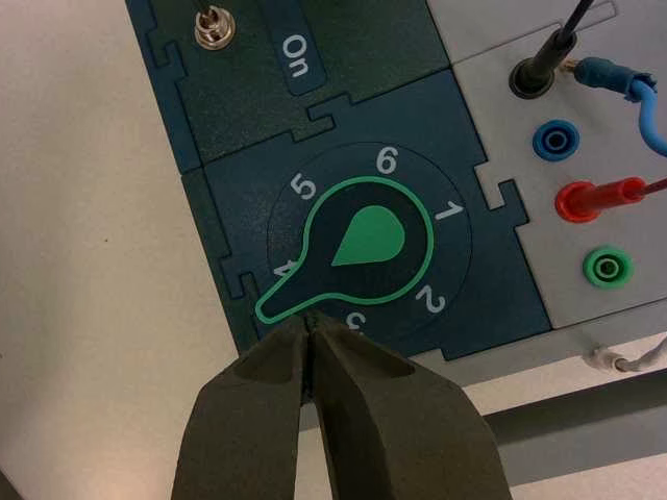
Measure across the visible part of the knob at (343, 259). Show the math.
Actual size ≈ 3.7 cm
Endpoints: (303, 236), (403, 294)
Size in pixels = sqrt((403 - 303)^2 + (294 - 236)^2) = 116 px
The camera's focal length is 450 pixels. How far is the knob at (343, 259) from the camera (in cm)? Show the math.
Distance from the camera = focal length * actual size / size in pixels = 450 * 3.7 / 116 = 14.4 cm
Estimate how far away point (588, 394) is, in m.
0.165
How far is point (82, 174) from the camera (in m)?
0.284
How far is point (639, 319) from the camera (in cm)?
14.4
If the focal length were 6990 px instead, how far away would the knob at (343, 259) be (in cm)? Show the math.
Distance from the camera = focal length * actual size / size in pixels = 6990 * 3.7 / 116 = 223.0 cm
